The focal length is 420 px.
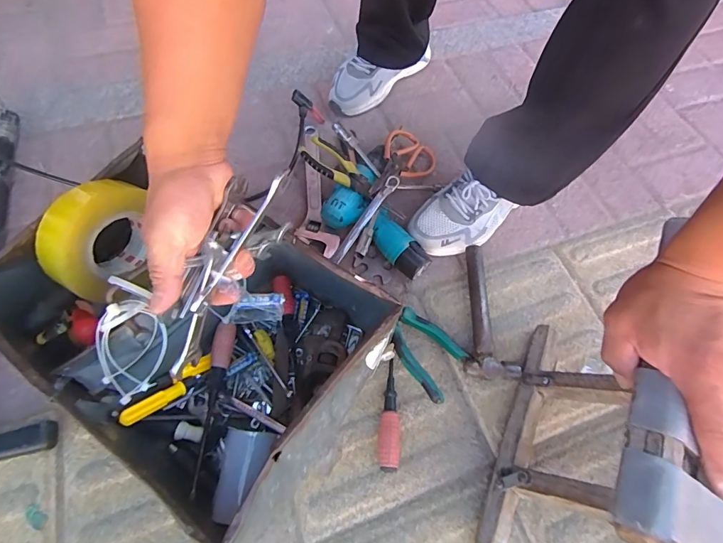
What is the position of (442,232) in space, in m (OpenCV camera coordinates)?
(0.127, -0.063, 0.644)

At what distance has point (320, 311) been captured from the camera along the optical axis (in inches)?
22.91

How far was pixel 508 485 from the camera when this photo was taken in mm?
498

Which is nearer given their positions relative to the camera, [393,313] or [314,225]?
[393,313]

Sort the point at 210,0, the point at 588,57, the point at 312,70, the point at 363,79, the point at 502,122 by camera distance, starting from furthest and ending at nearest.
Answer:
the point at 312,70 → the point at 363,79 → the point at 502,122 → the point at 588,57 → the point at 210,0

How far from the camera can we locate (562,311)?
0.639 meters

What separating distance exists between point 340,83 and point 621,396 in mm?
676

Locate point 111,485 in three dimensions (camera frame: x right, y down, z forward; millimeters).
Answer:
(-292, 247, 509)

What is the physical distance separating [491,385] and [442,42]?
2.499ft

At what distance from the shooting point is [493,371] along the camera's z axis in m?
0.567

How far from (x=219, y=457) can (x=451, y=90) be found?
0.786 metres

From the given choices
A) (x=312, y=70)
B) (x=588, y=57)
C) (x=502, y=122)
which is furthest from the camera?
(x=312, y=70)

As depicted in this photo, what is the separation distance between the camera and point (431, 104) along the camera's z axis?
2.714 feet

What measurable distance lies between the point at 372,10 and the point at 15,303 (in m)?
0.687

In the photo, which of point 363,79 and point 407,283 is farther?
point 363,79

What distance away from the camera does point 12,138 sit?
0.695 metres

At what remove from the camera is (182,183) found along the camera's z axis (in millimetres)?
323

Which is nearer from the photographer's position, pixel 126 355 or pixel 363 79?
pixel 126 355

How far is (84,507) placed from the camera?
49.7 centimetres

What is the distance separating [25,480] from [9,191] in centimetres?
44.1

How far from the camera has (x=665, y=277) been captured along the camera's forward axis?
32.6 centimetres

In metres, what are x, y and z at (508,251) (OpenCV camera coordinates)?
(0.242, -0.036, 0.684)

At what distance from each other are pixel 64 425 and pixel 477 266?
0.585 meters
